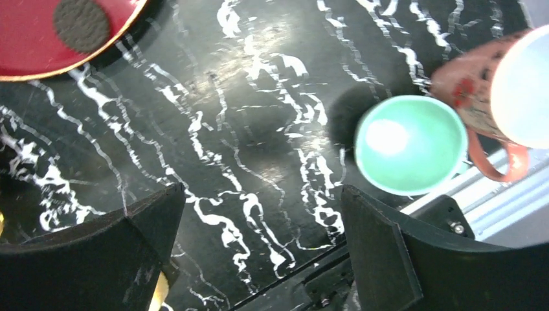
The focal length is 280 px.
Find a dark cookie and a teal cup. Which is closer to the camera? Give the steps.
Dark cookie: at (81, 19), depth: about 25.2 cm
Teal cup: at (410, 136), depth: about 28.7 cm
Depths: 25.2 < 28.7
Closer to the camera: dark cookie
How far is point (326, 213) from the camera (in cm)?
31.4
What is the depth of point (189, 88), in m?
0.279
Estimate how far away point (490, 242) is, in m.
0.331
